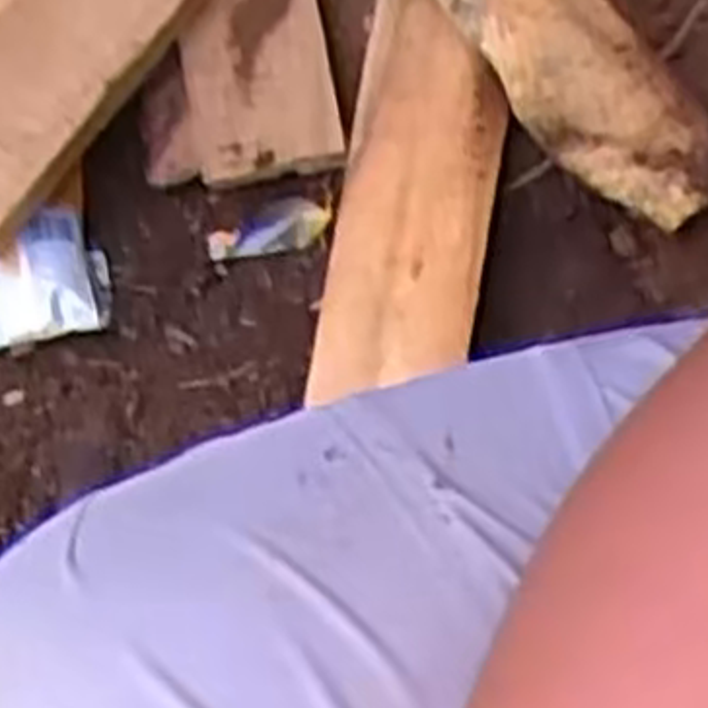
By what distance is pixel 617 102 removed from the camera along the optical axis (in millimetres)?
561

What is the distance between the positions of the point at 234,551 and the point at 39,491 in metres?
0.254

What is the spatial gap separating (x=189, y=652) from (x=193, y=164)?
0.315 metres

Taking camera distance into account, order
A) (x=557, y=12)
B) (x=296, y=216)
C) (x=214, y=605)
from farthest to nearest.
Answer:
(x=296, y=216) > (x=557, y=12) > (x=214, y=605)

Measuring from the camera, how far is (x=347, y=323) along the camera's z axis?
599 mm

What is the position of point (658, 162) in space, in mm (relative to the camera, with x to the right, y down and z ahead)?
(114, -71, 559)

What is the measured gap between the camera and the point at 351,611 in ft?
1.242

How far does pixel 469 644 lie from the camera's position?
37.8cm

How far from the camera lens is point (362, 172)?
608 millimetres

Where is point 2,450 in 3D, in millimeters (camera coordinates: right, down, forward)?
(-149, 41, 629)

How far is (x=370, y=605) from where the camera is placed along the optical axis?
1.245 ft

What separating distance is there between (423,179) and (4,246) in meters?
0.181

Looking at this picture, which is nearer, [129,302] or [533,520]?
[533,520]

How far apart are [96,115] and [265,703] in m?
0.330

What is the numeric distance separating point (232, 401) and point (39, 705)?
25.1 centimetres

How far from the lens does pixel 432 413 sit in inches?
16.86

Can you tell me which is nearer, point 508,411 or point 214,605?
point 214,605

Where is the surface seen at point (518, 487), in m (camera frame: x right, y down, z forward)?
(0.044, 0.036, 0.401)

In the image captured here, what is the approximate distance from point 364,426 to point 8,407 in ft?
0.868

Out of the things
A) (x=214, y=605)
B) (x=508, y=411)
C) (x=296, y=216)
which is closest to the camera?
(x=214, y=605)

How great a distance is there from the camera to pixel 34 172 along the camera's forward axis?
0.620 metres

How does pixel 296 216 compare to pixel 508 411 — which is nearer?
pixel 508 411

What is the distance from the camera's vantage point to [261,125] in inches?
24.37
